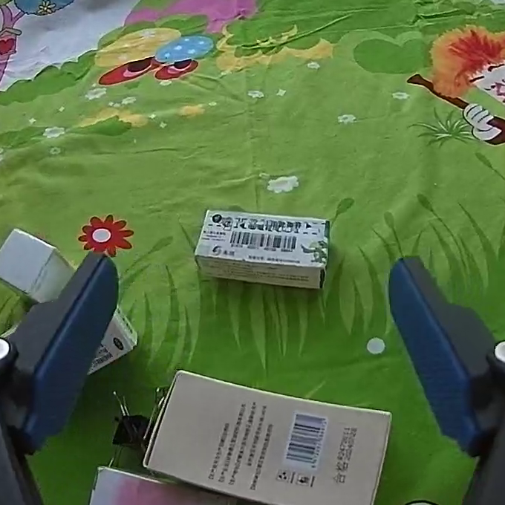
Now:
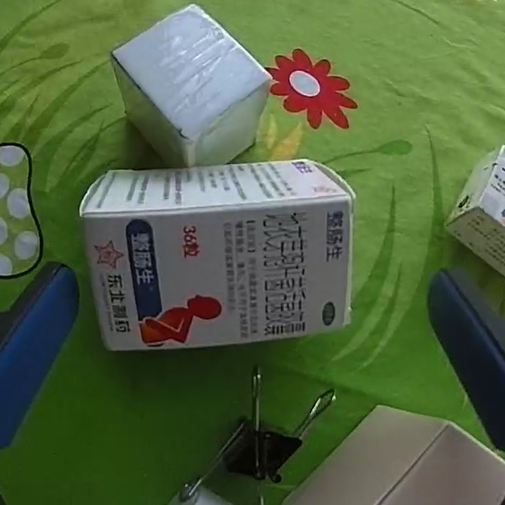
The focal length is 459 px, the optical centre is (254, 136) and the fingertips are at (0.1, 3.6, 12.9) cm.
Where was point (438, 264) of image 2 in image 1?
[210, 295]
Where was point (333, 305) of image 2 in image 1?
[118, 339]
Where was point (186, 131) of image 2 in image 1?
[29, 292]
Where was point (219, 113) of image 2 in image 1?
[38, 276]
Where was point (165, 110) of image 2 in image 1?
[17, 286]
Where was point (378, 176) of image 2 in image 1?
[155, 265]
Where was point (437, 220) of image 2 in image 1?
[199, 271]
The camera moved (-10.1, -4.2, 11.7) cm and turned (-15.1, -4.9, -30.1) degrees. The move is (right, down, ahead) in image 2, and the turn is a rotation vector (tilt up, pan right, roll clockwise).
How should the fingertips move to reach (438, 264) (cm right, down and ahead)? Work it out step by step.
Same point in image 1: (210, 295)
Lens distortion: too large to triangulate
Depth by eye ~ 16.1 cm
Right of the camera ~ 7.0 cm
Down from the camera ~ 4.9 cm
Offset = (right, down, depth) - fingertips = (7.0, 4.9, 16.1) - (0.1, 3.6, 12.9) = (6.9, 1.3, 3.2) cm
Between the fingers? no
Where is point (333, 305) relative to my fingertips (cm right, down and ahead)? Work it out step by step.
Same point in image 1: (118, 339)
Lens distortion: too large to triangulate
Depth by eye ~ 11.6 cm
Right of the camera ~ 2.1 cm
Down from the camera ~ 4.5 cm
Offset = (right, down, depth) - fingertips = (2.1, 4.5, 11.6) - (0.1, 3.6, 12.9) = (2.0, 0.9, -1.3) cm
Between the fingers? maybe
